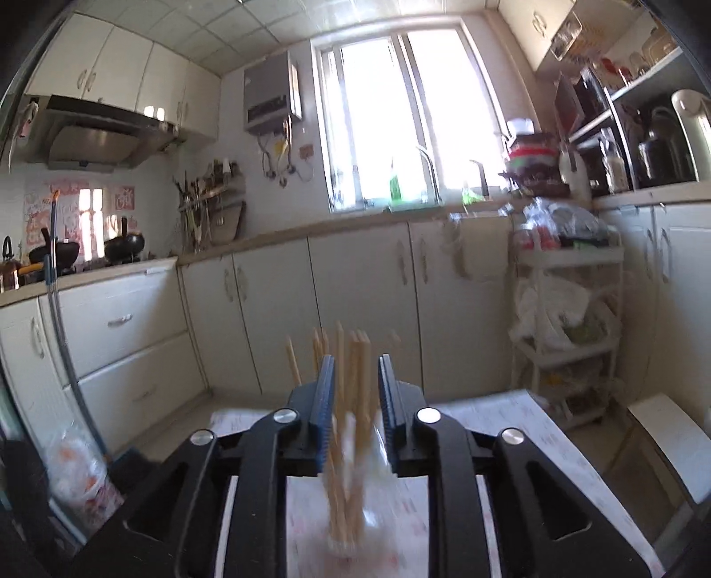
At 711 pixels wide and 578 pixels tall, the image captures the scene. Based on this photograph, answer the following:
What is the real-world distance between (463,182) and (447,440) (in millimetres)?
1562

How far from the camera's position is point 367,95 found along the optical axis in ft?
4.525

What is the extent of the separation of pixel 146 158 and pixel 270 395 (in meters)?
1.627

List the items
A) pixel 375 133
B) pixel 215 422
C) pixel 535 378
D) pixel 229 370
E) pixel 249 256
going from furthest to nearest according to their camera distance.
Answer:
pixel 375 133
pixel 229 370
pixel 249 256
pixel 535 378
pixel 215 422

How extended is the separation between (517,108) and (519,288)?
1.189m

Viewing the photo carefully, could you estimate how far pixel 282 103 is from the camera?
1.239 meters

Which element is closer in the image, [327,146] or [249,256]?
[249,256]

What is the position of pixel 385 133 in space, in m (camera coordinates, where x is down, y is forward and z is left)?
(-0.977, 1.409, -0.162)

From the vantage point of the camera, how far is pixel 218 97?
1.464 meters

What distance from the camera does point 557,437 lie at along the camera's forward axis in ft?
0.762

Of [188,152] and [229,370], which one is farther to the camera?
[188,152]

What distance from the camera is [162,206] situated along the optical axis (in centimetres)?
149.1

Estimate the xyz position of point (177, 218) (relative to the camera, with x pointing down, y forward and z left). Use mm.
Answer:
(-546, 1530, 1235)

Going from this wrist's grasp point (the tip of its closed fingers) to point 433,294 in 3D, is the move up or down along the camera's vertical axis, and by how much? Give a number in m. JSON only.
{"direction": "up", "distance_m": 0.050}

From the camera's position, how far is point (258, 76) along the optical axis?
1.222 metres

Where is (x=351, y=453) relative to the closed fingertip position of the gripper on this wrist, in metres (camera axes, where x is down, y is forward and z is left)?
(0.071, 0.038, 0.005)

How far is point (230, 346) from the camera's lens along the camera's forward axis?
3.817 ft

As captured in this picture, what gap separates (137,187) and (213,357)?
1261mm

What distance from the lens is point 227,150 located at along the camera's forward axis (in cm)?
152.3

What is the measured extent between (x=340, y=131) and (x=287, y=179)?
0.447 metres

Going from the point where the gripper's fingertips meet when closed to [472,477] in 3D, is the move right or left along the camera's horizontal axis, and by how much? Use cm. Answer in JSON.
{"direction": "right", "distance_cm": 2.6}

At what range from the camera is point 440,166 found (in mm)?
1376

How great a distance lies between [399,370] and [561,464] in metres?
0.810

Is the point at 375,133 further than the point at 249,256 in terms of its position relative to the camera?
Yes

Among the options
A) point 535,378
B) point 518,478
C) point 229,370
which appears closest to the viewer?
point 518,478

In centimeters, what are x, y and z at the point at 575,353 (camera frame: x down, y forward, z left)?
(15.7, 58.3, -61.6)

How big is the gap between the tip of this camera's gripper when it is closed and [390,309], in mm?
831
